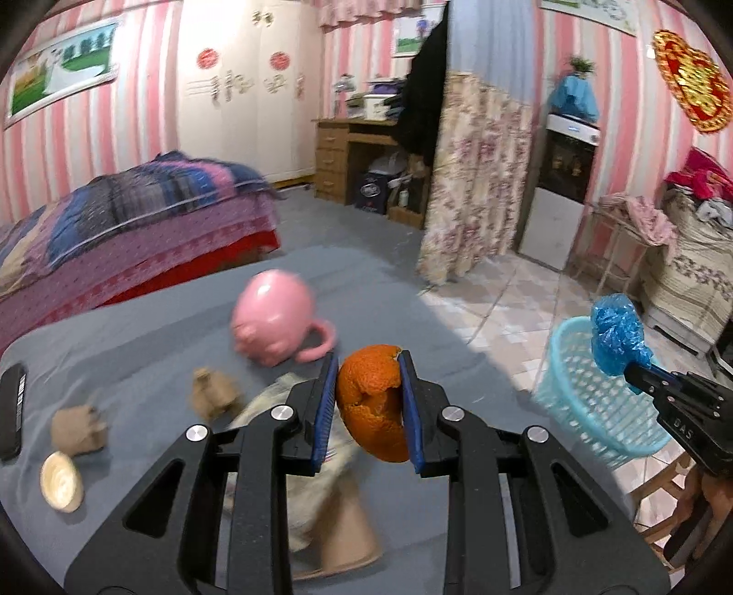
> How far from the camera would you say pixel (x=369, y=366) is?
about 0.11 metres
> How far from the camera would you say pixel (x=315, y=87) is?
about 2.43 metres
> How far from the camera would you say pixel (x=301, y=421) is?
about 0.07 metres
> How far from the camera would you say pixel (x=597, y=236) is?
about 1.50 metres
